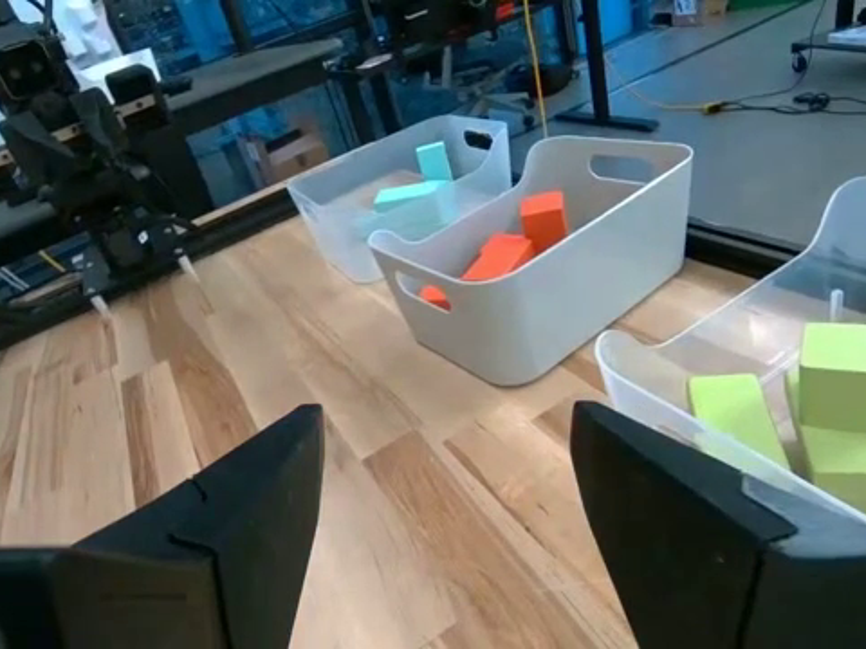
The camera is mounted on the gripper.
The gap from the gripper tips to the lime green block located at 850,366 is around 19 centimetres.
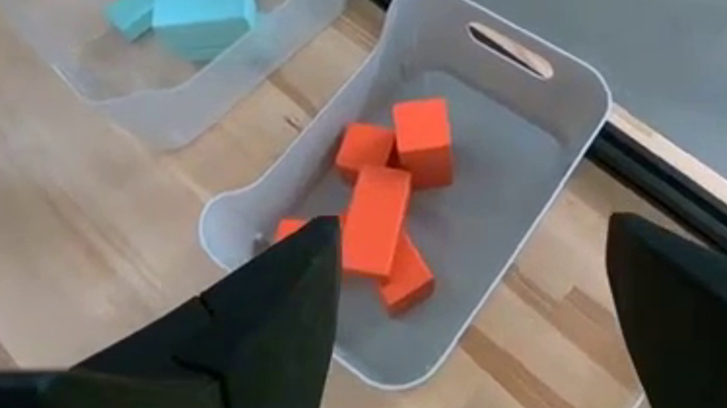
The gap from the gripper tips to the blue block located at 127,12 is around 43 centimetres.
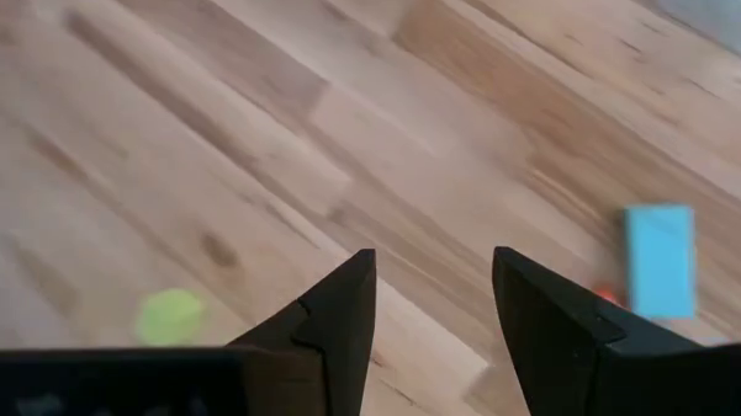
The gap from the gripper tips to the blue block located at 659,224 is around 17 centimetres.
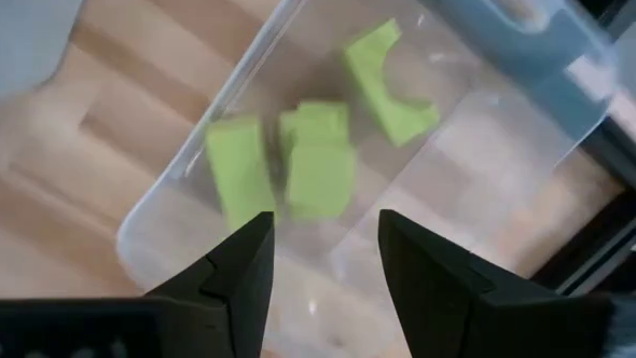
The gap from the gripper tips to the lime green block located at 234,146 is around 9 centimetres.
